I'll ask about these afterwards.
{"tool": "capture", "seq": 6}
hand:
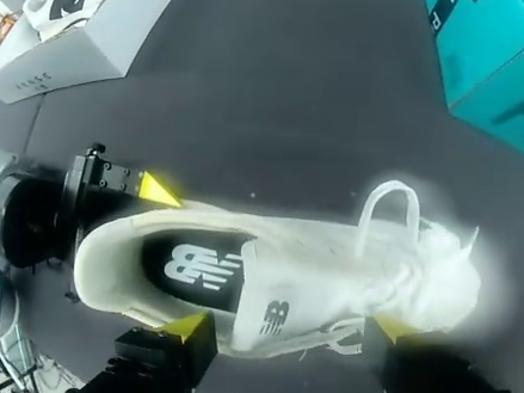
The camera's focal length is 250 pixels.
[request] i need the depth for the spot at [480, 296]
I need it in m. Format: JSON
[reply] {"estimate_m": 0.180}
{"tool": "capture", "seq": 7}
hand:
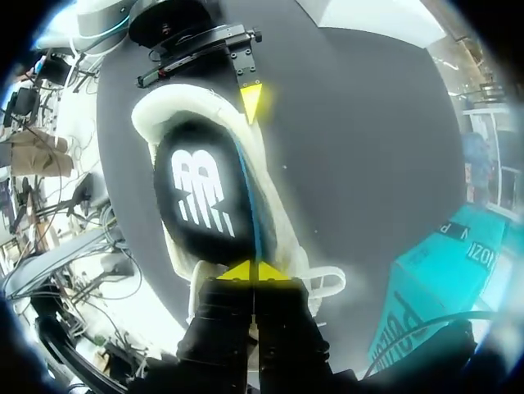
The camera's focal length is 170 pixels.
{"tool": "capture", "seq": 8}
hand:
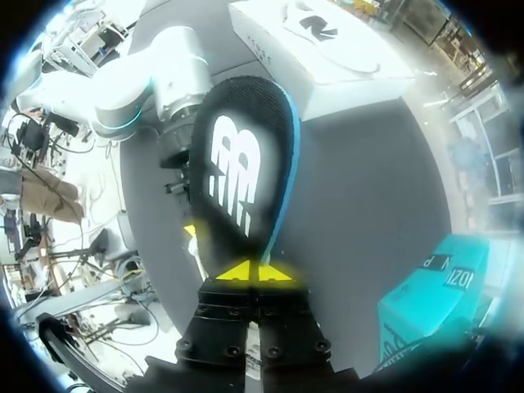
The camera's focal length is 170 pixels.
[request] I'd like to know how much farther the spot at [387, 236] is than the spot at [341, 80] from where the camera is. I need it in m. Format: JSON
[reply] {"estimate_m": 0.069}
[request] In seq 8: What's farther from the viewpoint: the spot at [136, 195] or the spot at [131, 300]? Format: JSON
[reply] {"estimate": "spot at [131, 300]"}
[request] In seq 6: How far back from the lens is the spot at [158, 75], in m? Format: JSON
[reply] {"estimate_m": 0.245}
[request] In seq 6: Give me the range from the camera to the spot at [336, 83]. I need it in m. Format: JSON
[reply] {"estimate_m": 0.227}
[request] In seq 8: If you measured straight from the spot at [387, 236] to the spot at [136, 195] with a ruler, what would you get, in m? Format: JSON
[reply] {"estimate_m": 0.486}
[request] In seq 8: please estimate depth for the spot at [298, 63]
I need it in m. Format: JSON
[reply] {"estimate_m": 0.178}
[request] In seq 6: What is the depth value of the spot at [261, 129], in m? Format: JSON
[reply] {"estimate_m": 0.224}
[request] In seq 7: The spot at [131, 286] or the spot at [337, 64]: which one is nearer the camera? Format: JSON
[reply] {"estimate": "spot at [337, 64]"}
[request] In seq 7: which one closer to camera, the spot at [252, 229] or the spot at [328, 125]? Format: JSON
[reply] {"estimate": "spot at [252, 229]"}
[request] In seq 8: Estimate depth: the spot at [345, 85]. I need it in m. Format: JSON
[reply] {"estimate_m": 0.187}
